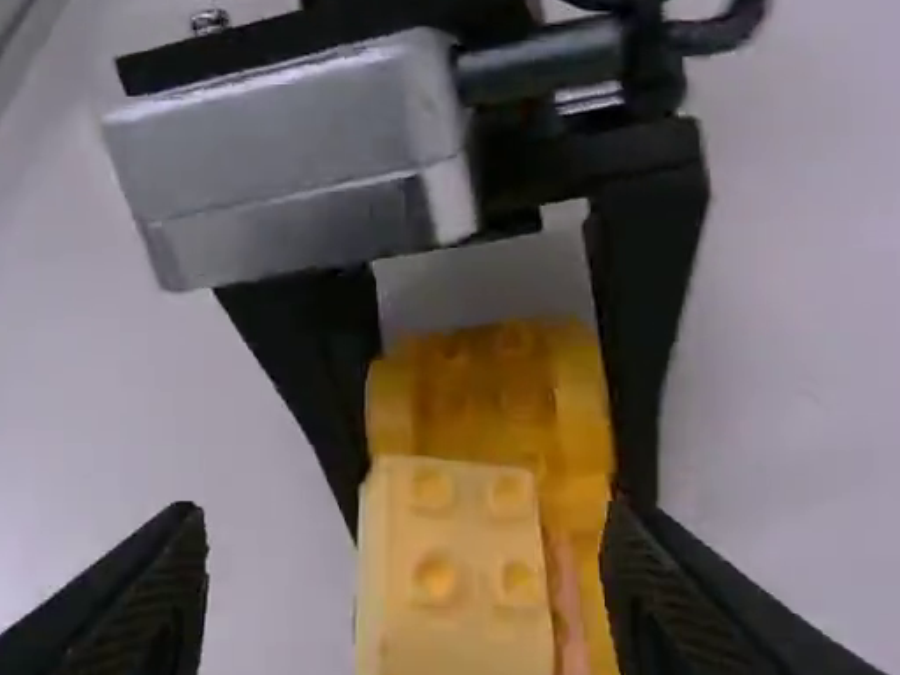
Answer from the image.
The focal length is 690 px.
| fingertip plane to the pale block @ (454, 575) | 1.8cm |
